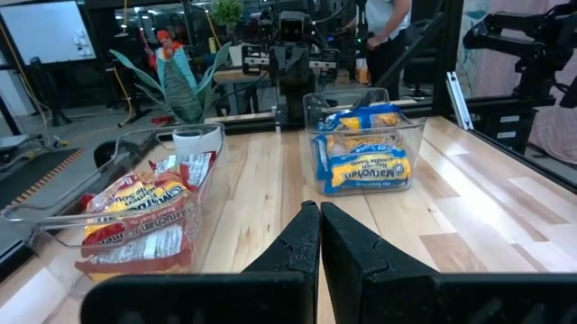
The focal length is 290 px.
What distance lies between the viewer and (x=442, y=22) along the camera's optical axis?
65.3cm

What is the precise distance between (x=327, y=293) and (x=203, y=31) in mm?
4621

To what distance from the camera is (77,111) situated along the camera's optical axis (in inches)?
191.09

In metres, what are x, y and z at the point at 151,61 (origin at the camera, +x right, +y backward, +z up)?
(-1.705, -3.543, 1.263)

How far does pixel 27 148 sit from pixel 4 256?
402.3 cm

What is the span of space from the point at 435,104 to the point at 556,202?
41.0 centimetres

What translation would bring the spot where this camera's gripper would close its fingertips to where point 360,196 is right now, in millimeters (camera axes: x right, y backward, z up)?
(93, -330, -29)

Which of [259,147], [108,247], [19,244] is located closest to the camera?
[108,247]

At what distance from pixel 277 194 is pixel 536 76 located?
2.358ft

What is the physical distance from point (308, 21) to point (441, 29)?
1.056ft

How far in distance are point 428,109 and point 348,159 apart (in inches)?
16.73

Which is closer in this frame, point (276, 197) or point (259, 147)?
point (276, 197)

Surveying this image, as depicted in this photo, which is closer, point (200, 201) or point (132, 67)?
point (200, 201)

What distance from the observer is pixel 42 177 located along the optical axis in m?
2.66

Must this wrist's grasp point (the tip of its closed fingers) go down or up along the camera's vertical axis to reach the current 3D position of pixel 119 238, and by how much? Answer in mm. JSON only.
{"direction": "down", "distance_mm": 59}

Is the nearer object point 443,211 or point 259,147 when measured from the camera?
point 443,211

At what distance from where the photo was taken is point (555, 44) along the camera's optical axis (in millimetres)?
662

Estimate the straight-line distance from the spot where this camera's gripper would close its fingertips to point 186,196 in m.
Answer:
0.27

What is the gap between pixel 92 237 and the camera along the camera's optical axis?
297 mm

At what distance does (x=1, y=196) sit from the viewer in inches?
92.78

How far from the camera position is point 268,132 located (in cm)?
74.0

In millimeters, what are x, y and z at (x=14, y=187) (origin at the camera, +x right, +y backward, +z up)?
(-2381, -2486, -197)

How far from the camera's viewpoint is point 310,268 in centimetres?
6.0

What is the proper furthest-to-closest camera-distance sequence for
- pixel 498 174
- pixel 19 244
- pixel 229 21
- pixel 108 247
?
pixel 229 21 > pixel 498 174 > pixel 19 244 > pixel 108 247

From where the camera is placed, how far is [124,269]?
29.4 centimetres

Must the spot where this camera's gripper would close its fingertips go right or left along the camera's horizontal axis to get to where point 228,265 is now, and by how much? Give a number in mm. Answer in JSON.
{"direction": "left", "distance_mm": 83}

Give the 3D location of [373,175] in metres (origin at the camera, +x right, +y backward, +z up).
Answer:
(0.123, -0.436, -0.017)
